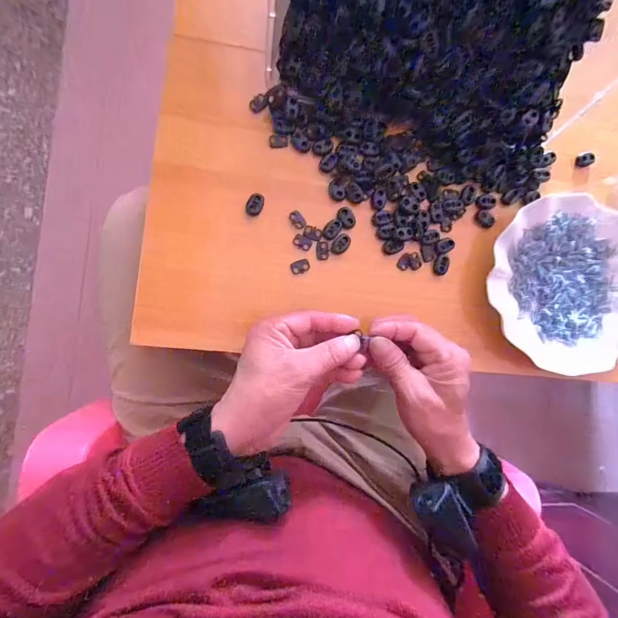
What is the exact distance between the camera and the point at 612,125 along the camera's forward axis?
23.71 inches

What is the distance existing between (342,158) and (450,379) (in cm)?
23.3

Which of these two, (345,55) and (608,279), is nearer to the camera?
(345,55)

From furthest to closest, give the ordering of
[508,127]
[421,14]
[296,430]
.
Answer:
[296,430] > [508,127] > [421,14]

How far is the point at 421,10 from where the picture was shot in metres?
0.297

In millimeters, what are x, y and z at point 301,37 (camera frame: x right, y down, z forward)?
(-6, -247, 309)

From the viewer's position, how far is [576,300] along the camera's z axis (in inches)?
14.41

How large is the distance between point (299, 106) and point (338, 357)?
243 mm

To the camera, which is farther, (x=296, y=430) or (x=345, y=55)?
(x=296, y=430)

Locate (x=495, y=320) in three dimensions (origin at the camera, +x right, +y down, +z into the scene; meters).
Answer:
(0.188, 0.012, 0.343)

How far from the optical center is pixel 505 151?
351 mm

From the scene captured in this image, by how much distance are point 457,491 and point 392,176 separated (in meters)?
0.298

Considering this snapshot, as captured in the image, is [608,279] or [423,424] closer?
[423,424]

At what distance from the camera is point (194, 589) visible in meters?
0.220

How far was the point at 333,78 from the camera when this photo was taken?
1.055 feet

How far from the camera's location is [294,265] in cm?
33.4

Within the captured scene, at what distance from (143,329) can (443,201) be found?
32.6 centimetres

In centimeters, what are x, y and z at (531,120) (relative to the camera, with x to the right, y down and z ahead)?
(22.1, -18.7, 33.8)

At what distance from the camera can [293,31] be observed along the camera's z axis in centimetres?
30.7

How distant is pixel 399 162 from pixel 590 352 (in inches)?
10.97

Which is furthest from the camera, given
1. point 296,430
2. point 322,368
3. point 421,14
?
point 296,430

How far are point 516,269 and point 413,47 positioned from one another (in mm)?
236

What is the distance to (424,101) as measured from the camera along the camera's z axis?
33.1 centimetres
